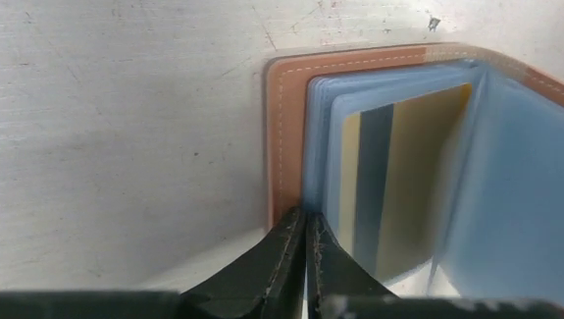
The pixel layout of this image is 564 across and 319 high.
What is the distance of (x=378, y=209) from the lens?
15.8 cm

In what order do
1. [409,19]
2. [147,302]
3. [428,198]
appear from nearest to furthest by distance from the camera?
[147,302] → [409,19] → [428,198]

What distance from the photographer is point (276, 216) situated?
0.497ft

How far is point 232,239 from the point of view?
0.153 m

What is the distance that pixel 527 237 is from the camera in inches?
5.32

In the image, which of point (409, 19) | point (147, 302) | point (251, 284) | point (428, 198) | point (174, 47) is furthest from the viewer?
point (428, 198)

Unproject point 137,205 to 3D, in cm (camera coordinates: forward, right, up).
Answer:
(13.1, -4.3, -1.4)

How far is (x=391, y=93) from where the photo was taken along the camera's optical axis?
0.459 feet

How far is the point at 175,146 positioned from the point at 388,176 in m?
0.076

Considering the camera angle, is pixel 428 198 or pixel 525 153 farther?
pixel 428 198

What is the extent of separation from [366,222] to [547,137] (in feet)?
0.223

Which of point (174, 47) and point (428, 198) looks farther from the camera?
point (428, 198)

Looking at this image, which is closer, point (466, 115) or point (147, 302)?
point (147, 302)

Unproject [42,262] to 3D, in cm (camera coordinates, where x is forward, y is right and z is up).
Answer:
(12.6, -6.8, -3.0)

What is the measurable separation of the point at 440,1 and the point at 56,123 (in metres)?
0.125

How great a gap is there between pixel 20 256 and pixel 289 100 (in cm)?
8.8

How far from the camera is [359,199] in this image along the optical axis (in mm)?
152

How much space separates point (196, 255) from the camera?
0.489 feet

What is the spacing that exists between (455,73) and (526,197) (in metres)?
0.050

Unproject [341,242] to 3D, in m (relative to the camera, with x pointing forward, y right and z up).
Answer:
(0.157, 0.023, -0.031)

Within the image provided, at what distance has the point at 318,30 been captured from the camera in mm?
130

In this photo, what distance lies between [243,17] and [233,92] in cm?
2.2

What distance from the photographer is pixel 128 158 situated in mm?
123
